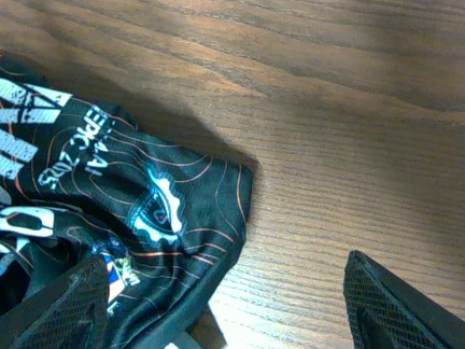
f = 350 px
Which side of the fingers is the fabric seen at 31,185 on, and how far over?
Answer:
Estimate: 12cm to the left.
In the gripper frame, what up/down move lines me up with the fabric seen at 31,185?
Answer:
You'd move 3cm down.
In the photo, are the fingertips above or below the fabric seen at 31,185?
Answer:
The fingertips appear below the fabric seen at 31,185 in the photo.
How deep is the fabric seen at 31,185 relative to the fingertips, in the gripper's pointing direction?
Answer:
11cm ahead.
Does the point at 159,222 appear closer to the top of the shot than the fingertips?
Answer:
Yes.
